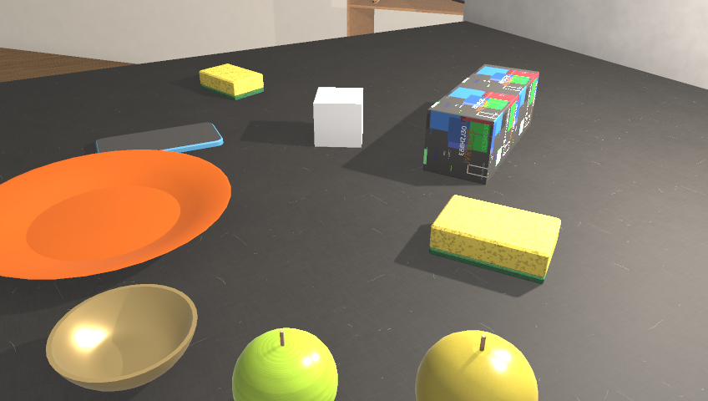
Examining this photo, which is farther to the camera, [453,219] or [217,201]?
[217,201]

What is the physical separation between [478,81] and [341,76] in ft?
1.05

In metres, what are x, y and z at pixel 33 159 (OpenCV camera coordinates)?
(-0.375, -0.047, 0.658)

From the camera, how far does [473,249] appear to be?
0.47 m

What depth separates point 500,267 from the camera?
467mm

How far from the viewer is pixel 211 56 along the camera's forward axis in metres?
1.06

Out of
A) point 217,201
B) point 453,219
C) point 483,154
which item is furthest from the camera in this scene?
point 483,154

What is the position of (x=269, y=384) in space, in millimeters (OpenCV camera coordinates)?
(-45, 99, 302)

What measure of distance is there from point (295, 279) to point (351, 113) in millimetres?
272

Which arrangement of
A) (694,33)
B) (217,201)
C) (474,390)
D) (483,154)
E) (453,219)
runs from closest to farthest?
(474,390)
(453,219)
(217,201)
(483,154)
(694,33)

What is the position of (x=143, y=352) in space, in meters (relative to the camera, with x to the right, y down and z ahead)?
(-0.144, 0.103, 0.384)

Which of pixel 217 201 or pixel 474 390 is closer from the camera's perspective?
pixel 474 390

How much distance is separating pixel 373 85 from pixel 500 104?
1.073 feet

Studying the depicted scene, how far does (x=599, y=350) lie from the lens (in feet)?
1.29

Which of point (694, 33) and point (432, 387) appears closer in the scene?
point (432, 387)

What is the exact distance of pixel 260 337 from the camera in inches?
12.87

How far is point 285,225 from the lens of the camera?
535 mm

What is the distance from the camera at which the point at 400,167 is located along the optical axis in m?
0.65

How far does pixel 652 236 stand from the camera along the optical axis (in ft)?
1.71

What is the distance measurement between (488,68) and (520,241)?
13.68 inches

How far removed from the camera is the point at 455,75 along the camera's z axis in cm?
95.7

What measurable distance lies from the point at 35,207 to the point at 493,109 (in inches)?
18.67

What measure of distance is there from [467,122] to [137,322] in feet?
1.22
